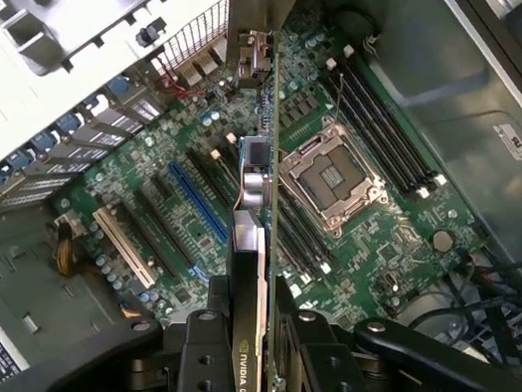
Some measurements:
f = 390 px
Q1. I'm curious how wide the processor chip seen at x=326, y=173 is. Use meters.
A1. 0.082 m

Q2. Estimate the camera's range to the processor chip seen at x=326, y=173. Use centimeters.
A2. 37.3 cm

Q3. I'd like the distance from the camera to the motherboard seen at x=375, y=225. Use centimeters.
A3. 37.5 cm

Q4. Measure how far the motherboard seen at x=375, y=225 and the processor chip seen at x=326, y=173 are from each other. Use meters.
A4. 0.069 m

